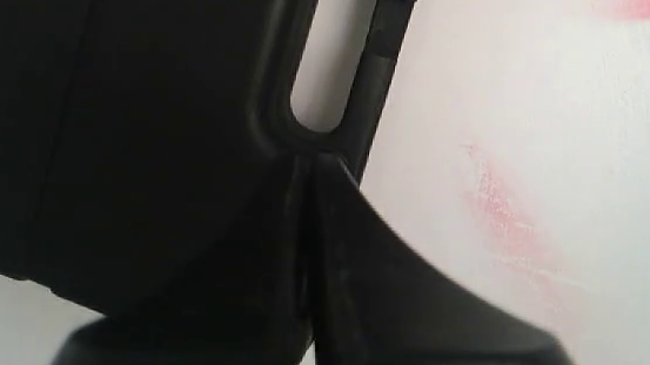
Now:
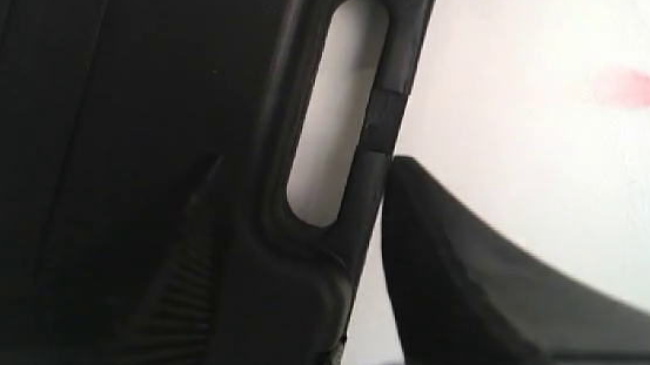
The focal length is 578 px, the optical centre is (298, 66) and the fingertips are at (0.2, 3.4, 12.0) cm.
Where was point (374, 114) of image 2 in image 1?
[380, 19]
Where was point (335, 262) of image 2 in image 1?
[339, 158]
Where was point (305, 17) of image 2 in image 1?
out of view
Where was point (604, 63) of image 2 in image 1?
out of view
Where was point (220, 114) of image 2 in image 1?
[230, 14]
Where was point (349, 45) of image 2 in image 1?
out of view
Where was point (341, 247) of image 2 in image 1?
[345, 145]
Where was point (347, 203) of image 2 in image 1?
[352, 104]
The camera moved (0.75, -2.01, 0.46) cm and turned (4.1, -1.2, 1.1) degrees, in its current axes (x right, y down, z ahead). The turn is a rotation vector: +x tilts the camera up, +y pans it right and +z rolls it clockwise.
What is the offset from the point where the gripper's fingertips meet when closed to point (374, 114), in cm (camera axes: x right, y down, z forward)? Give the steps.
In image 1: (380, 19)
Lens distortion: small
Without the rotation = (380, 19) rotated by (-4.1, 1.2, -1.1) degrees = (392, 59)
Shift in y = 59 − 114 = -55 px
Pixels from centre = 59 − 66 = -7 px
Depth = (focal length × move down − pixels from centre × move ahead) / shift = (578 × (-2.01) − (-7) × 0.46) / (-55) = (-1161.78 − (-3.22)) / (-55) = -1158.56 / (-55) = 21.1 cm
Right of the camera = (x − centre x) × depth / focal length = (374 − 298) × 21.1 / 578 = 2.8 cm
Down from the camera = (y − centre y) × depth / focal length = (114 − 66) × 21.1 / 578 = 1.8 cm
Offset = (right, down, depth) − fingertips = (2.8, 1.8, 21.1) − (0.2, 3.4, 12.0) = (2.6, -1.6, 9.1) cm
Between the fingers? no
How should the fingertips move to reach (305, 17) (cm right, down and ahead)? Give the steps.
In image 1: out of view, so can't triangulate
Estimated depth ≈ 20.4 cm
Right of the camera = (x − centre x) × depth / focal length = (305 − 298) × 20.4 / 578 = 0.2 cm
Down from the camera = (y − centre y) × depth / focal length = (17 − 66) × 20.4 / 578 = -1.7 cm
Offset = (right, down, depth) − fingertips = (0.2, -1.7, 20.4) − (0.2, 3.4, 12.0) = (0.0, -5.1, 8.4) cm
Between the fingers? no
